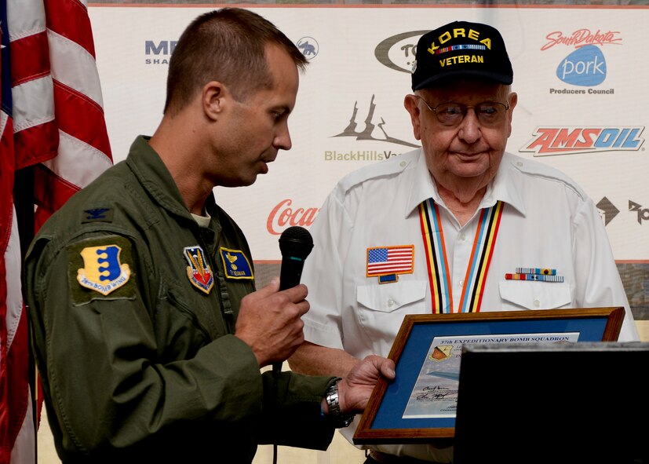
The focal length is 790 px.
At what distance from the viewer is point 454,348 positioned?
1.71m

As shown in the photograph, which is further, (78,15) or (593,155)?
(593,155)

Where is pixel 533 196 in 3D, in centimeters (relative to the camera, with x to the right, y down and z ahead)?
(58, -10, 219)

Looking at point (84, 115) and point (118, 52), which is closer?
point (84, 115)

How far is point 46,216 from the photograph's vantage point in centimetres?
272

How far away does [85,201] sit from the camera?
1.46 meters

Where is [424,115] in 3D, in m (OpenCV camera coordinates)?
(0.28, -0.32, 2.18)

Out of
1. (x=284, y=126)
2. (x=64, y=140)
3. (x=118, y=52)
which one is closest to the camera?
(x=284, y=126)

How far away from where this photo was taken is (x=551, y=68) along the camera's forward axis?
334 centimetres

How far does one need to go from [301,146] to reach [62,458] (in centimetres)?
205

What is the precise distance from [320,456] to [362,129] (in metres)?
1.37

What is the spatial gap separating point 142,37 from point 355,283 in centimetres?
169

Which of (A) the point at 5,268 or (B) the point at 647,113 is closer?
(A) the point at 5,268

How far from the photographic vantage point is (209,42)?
1.66 meters

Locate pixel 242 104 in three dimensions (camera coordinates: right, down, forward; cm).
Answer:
(-17, -26, 164)

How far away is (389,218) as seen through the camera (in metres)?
2.21

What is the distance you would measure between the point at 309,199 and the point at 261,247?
0.28 meters

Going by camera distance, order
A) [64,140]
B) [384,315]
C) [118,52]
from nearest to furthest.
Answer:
[384,315]
[64,140]
[118,52]

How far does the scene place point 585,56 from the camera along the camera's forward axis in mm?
3324

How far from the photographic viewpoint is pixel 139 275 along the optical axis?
4.72 feet

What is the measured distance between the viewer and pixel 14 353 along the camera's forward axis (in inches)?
95.5

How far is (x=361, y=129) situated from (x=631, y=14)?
4.08 ft

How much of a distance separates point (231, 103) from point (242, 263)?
39 cm
